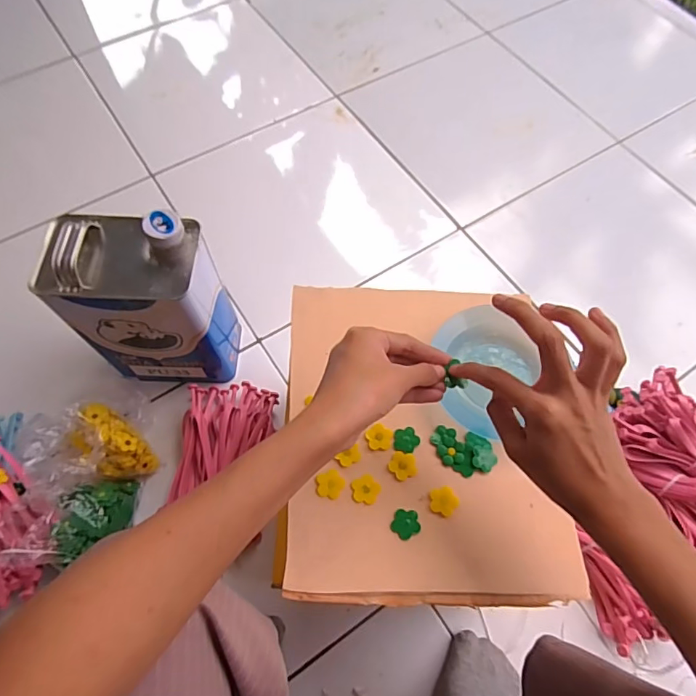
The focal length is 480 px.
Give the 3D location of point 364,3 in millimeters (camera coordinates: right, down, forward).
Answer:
(36, -755, 1056)

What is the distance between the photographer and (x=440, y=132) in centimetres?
93.9

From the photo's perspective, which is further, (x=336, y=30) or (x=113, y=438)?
(x=336, y=30)

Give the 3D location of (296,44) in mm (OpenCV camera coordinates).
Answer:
(-107, -632, 1002)

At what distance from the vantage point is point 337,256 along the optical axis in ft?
2.760

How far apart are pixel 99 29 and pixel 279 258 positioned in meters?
1.057

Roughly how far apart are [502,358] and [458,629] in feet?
1.139

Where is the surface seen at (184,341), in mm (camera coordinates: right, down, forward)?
(-198, -7, 582)

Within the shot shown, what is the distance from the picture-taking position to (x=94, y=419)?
0.583 meters

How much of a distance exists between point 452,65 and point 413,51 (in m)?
0.087

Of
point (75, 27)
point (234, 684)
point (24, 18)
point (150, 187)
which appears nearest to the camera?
point (234, 684)

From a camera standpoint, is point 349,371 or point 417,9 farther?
point 417,9

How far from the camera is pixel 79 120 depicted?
3.383ft

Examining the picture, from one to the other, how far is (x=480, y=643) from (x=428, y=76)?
97.9 centimetres

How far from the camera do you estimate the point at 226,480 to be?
25.6 cm

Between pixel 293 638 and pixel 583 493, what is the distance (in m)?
0.438

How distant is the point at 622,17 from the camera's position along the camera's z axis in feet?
3.314

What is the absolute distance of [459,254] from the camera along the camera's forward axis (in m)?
0.807

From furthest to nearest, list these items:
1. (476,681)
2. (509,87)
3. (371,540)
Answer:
(509,87) → (476,681) → (371,540)

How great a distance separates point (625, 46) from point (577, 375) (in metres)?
1.079

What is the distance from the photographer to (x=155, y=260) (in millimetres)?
518

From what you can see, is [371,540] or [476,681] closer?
[371,540]

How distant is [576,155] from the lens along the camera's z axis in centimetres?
91.9
